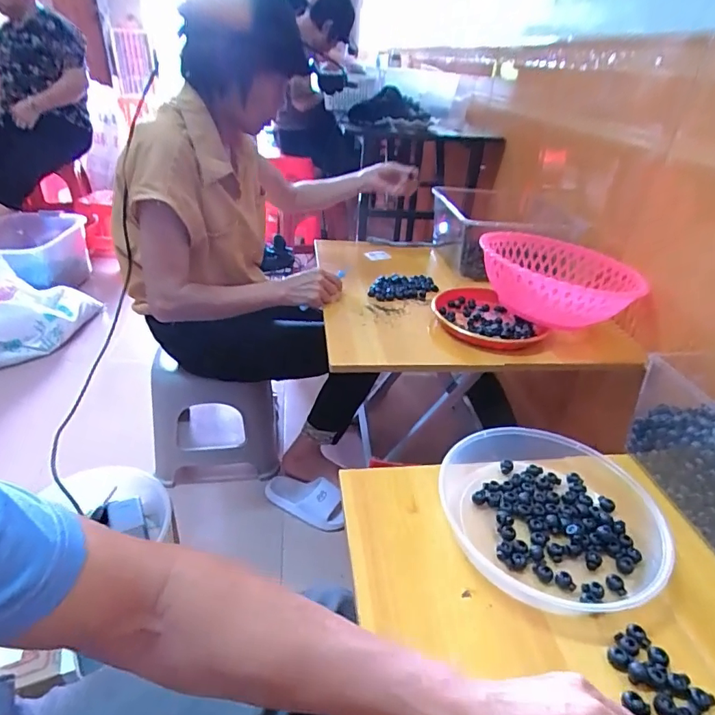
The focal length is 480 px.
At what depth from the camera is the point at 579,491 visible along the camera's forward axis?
0.557 metres

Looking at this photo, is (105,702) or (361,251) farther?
(361,251)

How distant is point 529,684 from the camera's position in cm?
32.9

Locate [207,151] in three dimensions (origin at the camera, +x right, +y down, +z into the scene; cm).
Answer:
(-25.8, -35.3, 81.6)

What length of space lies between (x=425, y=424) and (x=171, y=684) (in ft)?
2.817

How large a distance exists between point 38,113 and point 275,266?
1468mm

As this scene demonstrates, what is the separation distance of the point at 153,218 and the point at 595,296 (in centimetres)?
76.3

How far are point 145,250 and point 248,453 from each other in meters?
0.556

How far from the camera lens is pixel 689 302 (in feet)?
3.966

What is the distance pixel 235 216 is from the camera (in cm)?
95.3

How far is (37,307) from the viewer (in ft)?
5.383

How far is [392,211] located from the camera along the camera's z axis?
1.612 m

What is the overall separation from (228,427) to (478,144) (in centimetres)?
125.6

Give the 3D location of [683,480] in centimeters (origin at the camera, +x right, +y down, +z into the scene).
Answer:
(37.9, 14.3, 55.2)

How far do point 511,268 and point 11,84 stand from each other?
252.7 centimetres

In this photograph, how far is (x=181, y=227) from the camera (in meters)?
0.793

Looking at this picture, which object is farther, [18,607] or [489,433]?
[489,433]

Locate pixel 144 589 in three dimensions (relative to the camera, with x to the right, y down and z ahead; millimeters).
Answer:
(-143, 156, 320)

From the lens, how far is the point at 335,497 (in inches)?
44.87

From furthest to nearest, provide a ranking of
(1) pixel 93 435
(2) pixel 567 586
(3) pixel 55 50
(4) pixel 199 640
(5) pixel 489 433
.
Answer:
1. (3) pixel 55 50
2. (1) pixel 93 435
3. (5) pixel 489 433
4. (2) pixel 567 586
5. (4) pixel 199 640

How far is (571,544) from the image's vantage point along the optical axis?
49.7 cm

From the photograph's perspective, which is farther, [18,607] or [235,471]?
[235,471]

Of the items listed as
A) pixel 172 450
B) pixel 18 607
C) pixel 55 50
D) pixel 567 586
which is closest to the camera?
pixel 18 607
